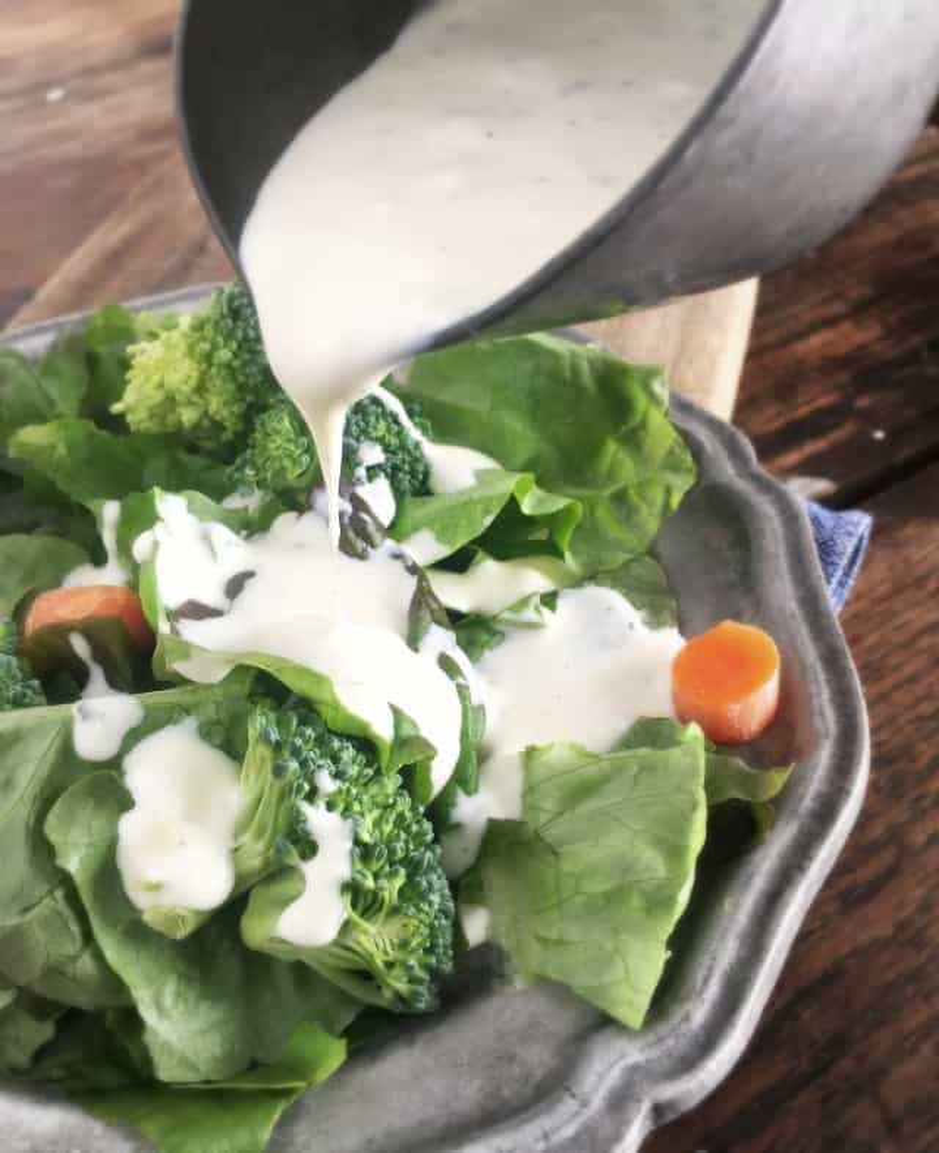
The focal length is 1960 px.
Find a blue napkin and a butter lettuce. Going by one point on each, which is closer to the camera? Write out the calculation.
Blue napkin: pixel (839, 547), depth ≈ 44.2 cm
Butter lettuce: pixel (608, 860), depth ≈ 36.7 cm
Compare the depths: 36.7 < 44.2
Closer to the camera: butter lettuce
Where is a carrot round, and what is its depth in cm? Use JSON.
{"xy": [90, 610], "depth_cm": 39.2}
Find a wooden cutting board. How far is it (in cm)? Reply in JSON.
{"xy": [192, 254], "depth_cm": 55.2}
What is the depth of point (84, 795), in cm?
35.6
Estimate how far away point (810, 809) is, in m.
0.374
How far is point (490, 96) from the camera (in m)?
0.339
